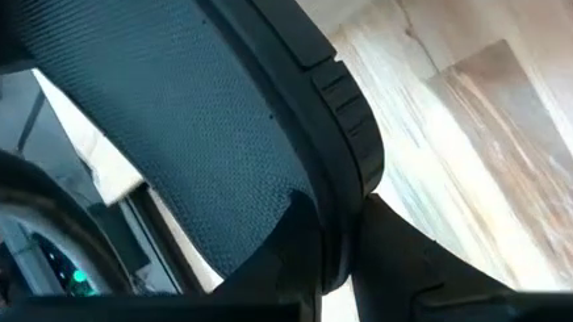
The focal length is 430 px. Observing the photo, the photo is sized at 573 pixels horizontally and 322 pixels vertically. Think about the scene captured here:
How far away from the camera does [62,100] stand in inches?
15.35

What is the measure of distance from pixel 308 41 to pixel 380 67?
5.16 inches

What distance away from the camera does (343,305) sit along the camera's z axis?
31.1 centimetres

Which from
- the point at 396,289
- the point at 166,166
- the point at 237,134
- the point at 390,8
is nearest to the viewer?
the point at 396,289

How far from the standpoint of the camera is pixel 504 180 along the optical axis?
19.5 centimetres

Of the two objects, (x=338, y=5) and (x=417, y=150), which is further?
(x=417, y=150)

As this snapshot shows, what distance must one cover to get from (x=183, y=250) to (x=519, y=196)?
319 mm

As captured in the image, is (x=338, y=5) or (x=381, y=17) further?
(x=381, y=17)

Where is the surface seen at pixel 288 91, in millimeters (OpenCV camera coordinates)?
(0, -14, 87)

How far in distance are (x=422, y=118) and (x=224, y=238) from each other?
0.12 metres

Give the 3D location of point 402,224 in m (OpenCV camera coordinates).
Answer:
(0.023, 0.012, 0.084)

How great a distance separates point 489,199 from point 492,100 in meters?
0.05

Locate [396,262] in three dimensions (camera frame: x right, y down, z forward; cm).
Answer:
(1.9, 1.7, 7.3)

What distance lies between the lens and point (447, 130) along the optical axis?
0.668 ft

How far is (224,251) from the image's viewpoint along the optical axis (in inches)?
5.73

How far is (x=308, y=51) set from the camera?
0.09 m

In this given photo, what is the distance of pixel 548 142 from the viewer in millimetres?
176

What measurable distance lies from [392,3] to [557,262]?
0.14 m

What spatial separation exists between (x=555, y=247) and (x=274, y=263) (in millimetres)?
177

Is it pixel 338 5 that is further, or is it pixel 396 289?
pixel 338 5

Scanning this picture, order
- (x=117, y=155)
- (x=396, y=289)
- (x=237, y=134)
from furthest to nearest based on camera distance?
(x=117, y=155) > (x=237, y=134) > (x=396, y=289)

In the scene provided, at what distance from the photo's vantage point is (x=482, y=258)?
8.62 inches

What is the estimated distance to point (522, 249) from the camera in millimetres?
203
